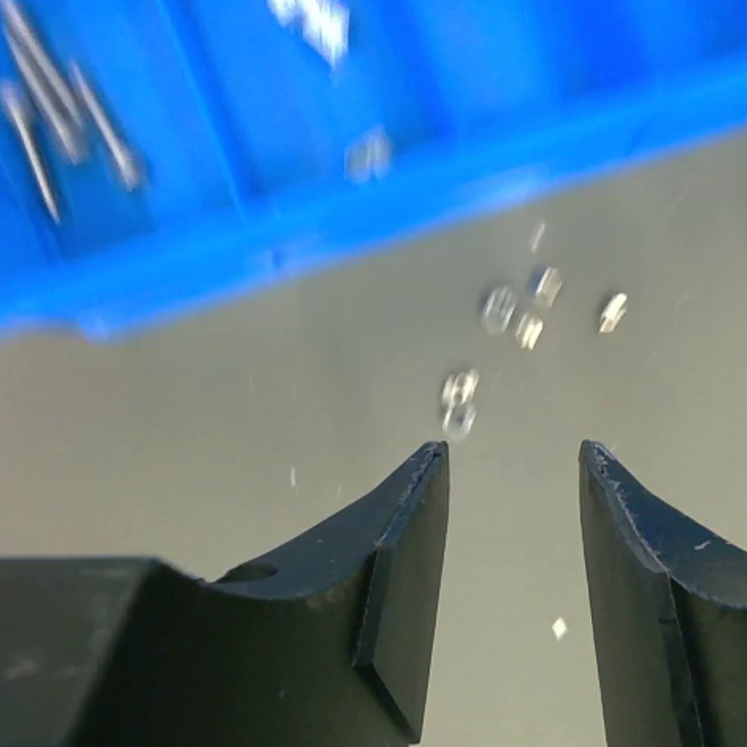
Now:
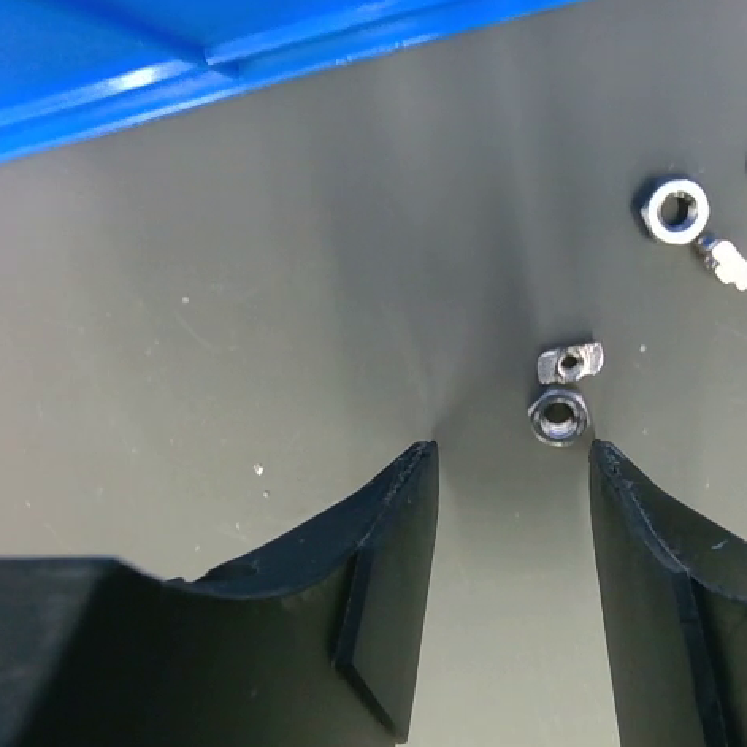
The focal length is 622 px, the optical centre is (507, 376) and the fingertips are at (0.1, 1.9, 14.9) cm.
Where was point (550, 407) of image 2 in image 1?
[458, 413]
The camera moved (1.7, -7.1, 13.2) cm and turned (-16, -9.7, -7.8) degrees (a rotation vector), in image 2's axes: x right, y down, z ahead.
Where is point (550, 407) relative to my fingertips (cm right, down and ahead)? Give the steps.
Match in image 1: (458, 413)
Lens distortion: small
Without the rotation = (458, 413) rotated by (16, 9.7, 7.8) degrees = (571, 237)
Disparity in y = 237 - 407 = -170 px
Pixels from centre = 237 - 376 = -139 px
Depth = (focal length * move down - pixels from centre * move ahead) / disparity = (622 * (-7.1) - (-139) * 13.2) / (-170) = (-4416.2 - (-1834.8)) / (-170) = -2581.4 / (-170) = 15.2 cm
Right of the camera = (x - centre x) * depth / focal length = (550 - 507) * 15.2 / 622 = 1.1 cm
Down from the camera = (y - centre y) * depth / focal length = (407 - 376) * 15.2 / 622 = 0.8 cm
From the fingertips = (right, down, depth) - fingertips = (1.1, 0.8, 15.2) - (0.1, 1.9, 14.9) = (1.0, -1.1, 0.3) cm
If I closed now, would that point be between the fingertips? maybe
